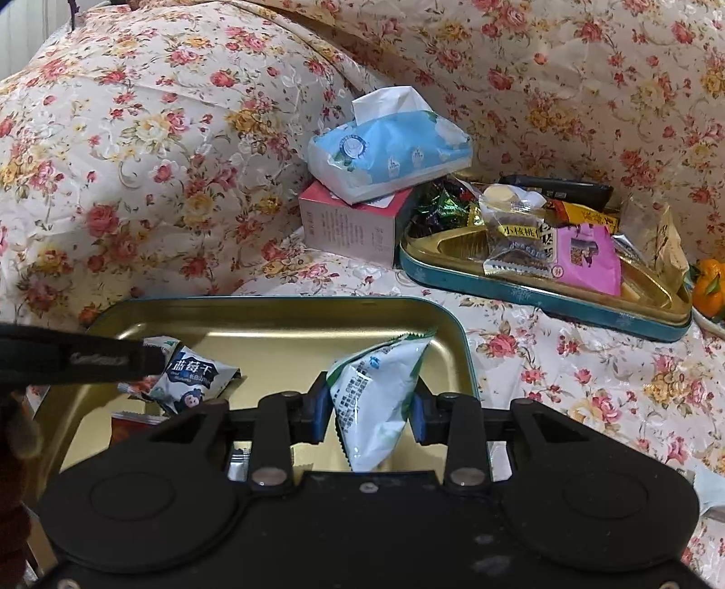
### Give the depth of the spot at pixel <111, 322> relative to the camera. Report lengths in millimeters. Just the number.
238

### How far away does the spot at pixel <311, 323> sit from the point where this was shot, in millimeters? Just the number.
248

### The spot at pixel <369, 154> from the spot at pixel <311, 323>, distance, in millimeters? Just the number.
149

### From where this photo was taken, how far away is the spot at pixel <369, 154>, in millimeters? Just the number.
271

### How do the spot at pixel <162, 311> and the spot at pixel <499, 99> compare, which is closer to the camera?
spot at pixel <162, 311>

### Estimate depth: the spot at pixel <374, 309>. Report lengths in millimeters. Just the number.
237

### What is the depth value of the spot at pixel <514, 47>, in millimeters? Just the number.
244

